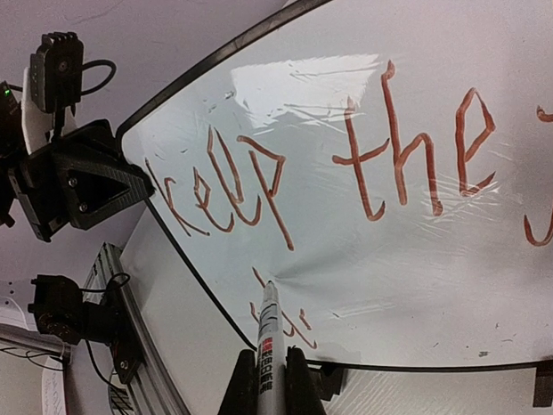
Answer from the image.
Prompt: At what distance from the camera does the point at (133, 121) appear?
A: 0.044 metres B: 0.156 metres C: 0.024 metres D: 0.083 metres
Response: B

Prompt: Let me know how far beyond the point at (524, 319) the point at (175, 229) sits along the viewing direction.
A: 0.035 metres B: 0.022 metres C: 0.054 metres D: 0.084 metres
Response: D

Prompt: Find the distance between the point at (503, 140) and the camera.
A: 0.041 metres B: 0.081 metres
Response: B

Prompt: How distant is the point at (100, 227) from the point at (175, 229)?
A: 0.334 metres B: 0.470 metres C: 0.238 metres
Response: B

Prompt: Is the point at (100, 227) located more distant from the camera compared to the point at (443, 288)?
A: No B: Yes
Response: B

